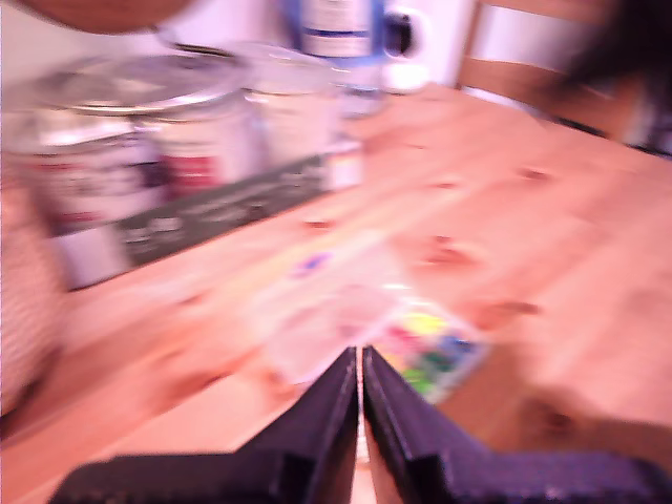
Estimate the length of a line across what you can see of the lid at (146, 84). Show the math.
Real span ≈ 20.6 cm
Edges: (39, 90), (245, 80)
Span in pixels = √((245 - 39)² + (90 - 80)²) = 206 px
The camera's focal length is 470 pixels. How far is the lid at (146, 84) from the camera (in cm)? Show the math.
Distance from the camera = focal length × real span / span in pixels = 470 × 20.6 / 206 = 47.0 cm
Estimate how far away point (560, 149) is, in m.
0.608
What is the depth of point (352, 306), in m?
0.387
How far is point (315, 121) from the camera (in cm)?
48.4
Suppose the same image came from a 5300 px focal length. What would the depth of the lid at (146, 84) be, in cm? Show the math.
Distance from the camera = focal length × real span / span in pixels = 5300 × 20.6 / 206 = 530.0 cm
